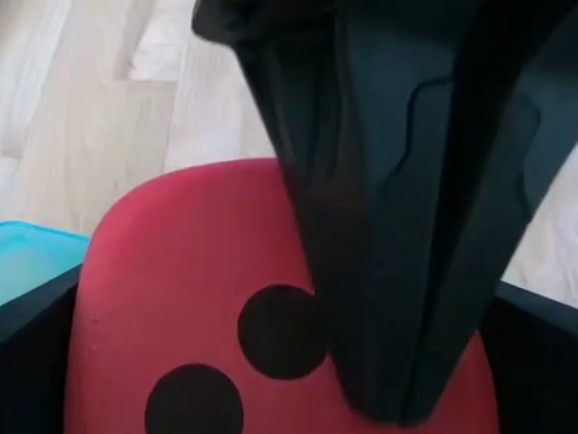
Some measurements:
Left or right: which way does the teal tray seen at column 0, row 270 travel to reach the red die seen at column 193, row 277 in this shot?
1: left
2: right
2: right
If the gripper moves 6 centimeters straight forward, do its fingertips overshoot the position level with the teal tray seen at column 0, row 270?
1: Yes
2: No
2: No
Is the red die seen at column 193, row 277 farther from or closer to the camera than the teal tray seen at column 0, row 270? State which.
1: farther
2: closer
2: closer
